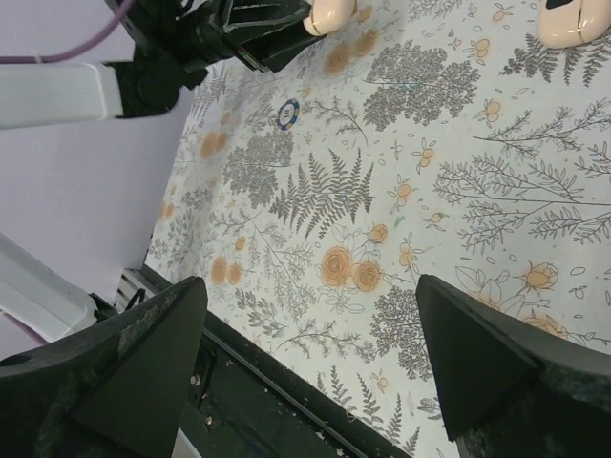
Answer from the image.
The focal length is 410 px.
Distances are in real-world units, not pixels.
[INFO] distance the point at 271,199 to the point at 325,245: 11.7 centimeters.
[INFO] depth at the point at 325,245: 41.8 centimeters.
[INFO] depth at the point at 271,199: 50.3 centimeters.
